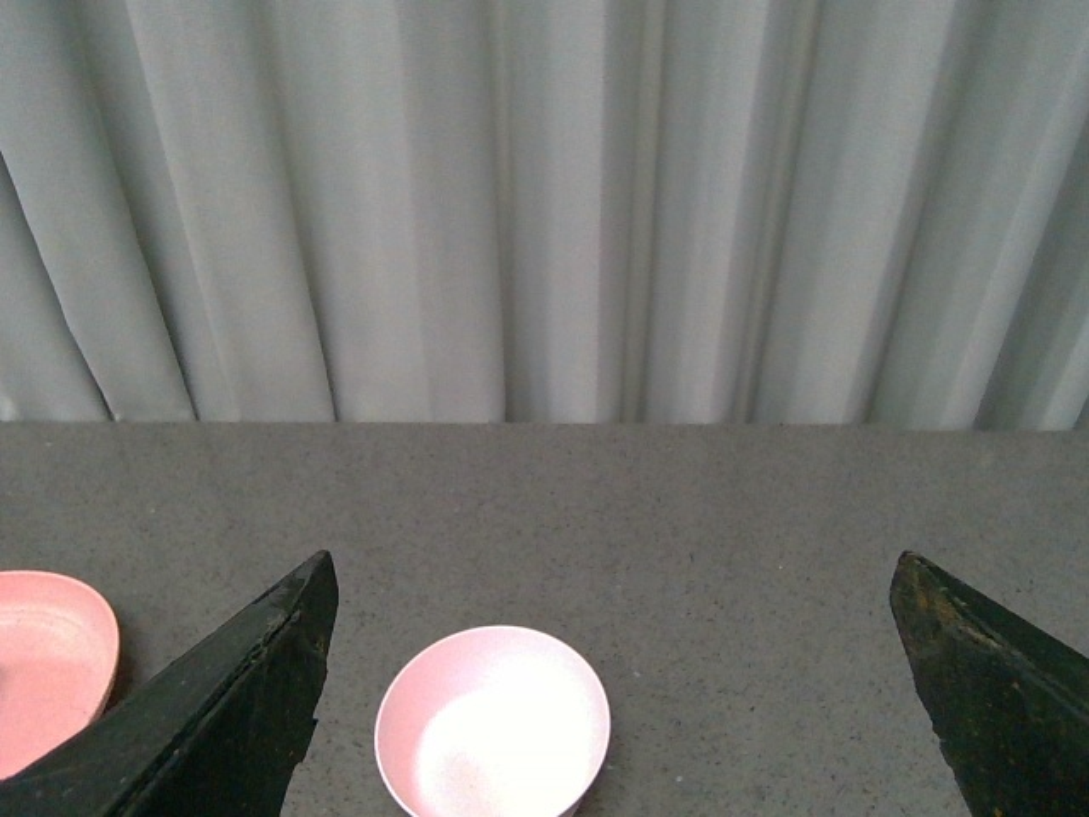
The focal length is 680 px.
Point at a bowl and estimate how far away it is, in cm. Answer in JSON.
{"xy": [494, 719], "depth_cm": 40.0}
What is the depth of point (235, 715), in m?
0.073
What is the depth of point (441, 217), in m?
0.571
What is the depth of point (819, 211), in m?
0.614
